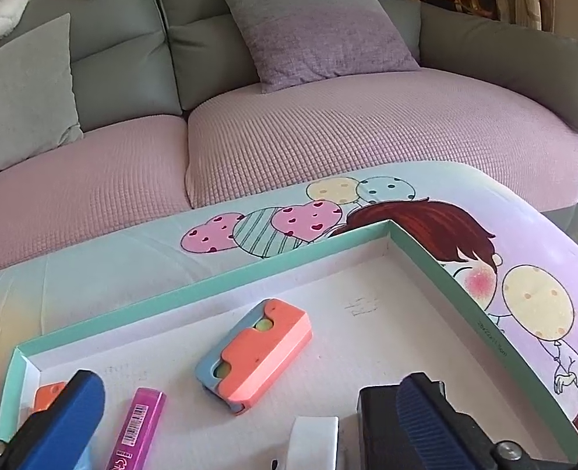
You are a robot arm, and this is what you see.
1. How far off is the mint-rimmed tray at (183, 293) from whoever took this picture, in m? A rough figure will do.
0.23 m
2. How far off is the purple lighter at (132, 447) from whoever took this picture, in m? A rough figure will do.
0.15 m
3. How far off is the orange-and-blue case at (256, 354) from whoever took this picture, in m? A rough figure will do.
0.19 m
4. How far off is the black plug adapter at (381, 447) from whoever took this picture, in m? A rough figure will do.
0.13 m
